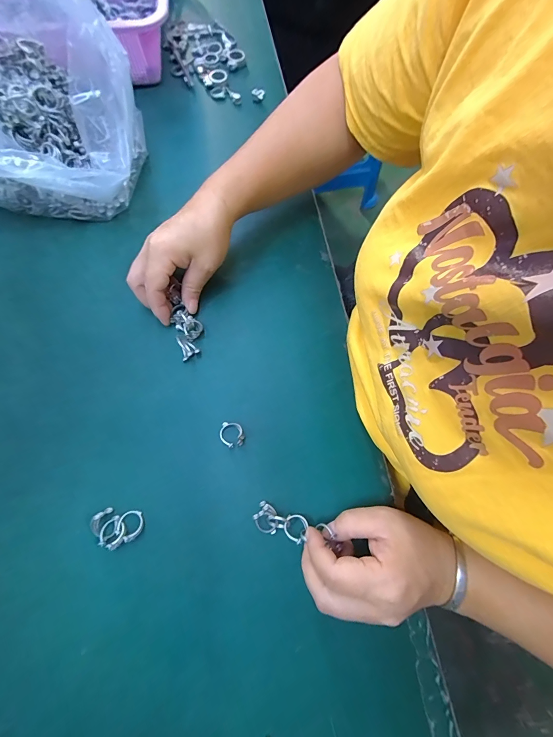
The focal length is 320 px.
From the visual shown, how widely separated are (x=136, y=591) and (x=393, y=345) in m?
0.282

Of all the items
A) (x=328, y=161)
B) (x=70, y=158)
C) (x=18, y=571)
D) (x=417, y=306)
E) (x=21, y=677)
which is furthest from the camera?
(x=70, y=158)

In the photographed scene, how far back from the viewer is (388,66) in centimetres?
22.5

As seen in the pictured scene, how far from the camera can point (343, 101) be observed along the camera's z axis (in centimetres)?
28.3

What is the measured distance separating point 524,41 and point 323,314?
0.767ft

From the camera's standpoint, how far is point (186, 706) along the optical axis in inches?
9.43

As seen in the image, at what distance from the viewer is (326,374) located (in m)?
0.329

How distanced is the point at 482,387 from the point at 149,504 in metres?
0.273

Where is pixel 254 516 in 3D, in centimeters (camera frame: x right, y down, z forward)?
(-1.9, 12.8, 27.6)

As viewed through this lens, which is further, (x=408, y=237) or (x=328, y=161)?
(x=328, y=161)

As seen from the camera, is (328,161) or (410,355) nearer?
(410,355)

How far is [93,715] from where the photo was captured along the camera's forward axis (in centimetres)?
23.3

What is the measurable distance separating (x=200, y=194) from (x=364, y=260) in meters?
0.172

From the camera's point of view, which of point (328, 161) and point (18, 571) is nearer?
point (18, 571)

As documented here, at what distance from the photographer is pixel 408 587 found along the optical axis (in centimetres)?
21.0

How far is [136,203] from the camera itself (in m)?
0.393

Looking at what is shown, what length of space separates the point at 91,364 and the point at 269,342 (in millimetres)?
186

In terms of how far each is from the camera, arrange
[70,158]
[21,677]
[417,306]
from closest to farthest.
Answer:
1. [417,306]
2. [21,677]
3. [70,158]

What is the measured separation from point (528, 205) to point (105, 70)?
1.269ft

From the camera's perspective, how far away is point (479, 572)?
0.231 m

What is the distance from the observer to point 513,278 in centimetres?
14.7

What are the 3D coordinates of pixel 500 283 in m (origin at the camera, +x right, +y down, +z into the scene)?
(0.104, -0.039, 0.148)

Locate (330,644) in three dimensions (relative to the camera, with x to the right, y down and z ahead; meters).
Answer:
(0.043, 0.222, 0.256)
